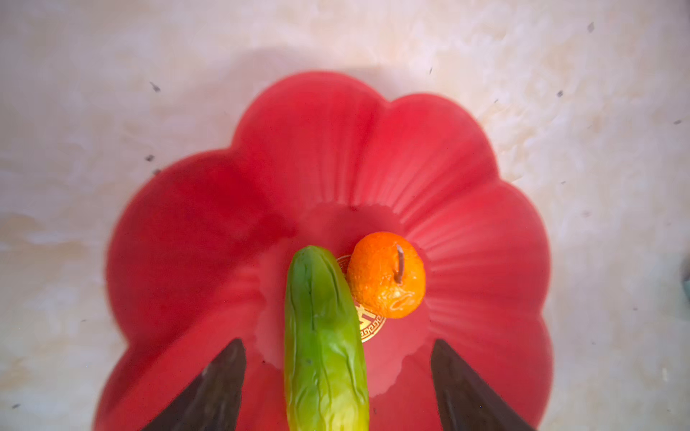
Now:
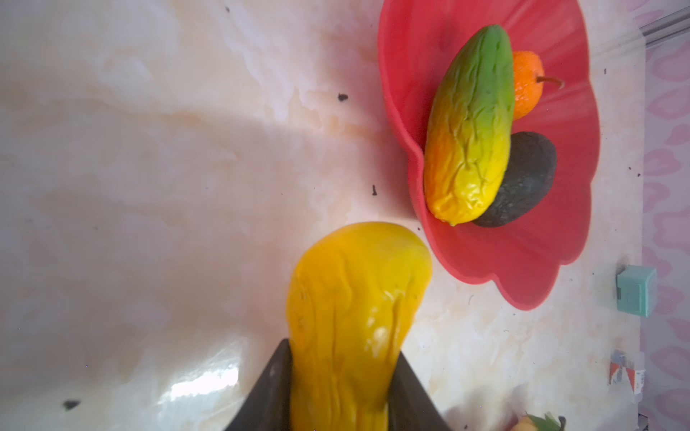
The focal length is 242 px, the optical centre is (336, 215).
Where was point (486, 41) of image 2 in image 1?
[296, 286]
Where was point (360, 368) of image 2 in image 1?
out of view
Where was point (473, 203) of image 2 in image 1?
out of view
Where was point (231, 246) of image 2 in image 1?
out of view
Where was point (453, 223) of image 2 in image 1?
out of view
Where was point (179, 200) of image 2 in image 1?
out of view
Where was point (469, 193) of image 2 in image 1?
out of view
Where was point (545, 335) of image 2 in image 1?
out of view
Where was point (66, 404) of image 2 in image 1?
out of view
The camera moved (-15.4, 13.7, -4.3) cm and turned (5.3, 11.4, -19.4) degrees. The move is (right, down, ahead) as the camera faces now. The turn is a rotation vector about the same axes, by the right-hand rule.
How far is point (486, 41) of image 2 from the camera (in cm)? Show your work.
Match in image 1: (296, 286)
Lens distortion: small, but non-square pixels can throw off triangulation
Estimated depth ≈ 15.6 cm
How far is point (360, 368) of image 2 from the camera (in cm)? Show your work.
Match in image 1: out of view, so can't triangulate
Estimated depth ≈ 7.1 cm
